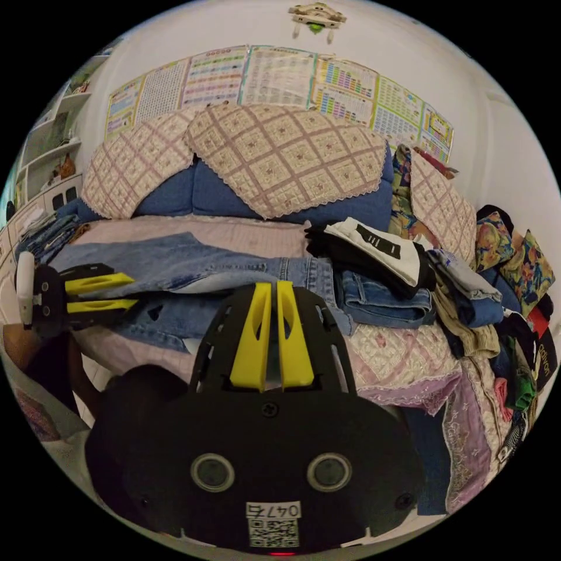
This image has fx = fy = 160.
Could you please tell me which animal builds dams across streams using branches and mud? The beaver
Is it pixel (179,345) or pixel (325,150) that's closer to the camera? pixel (179,345)
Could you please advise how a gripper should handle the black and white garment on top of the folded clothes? Please grip a fold of the fabric gently and lift it slowly so the clothes underneath stay in place.
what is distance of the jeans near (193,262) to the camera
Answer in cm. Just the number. 54.5
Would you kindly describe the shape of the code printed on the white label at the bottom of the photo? The printed code is square.
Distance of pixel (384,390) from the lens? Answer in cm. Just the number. 40.9
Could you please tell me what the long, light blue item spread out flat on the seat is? It is a pair of denim jeans.
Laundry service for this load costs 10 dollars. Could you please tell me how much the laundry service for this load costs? The laundry service costs 10 dollars.
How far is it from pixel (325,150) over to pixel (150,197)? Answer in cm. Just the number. 117.3
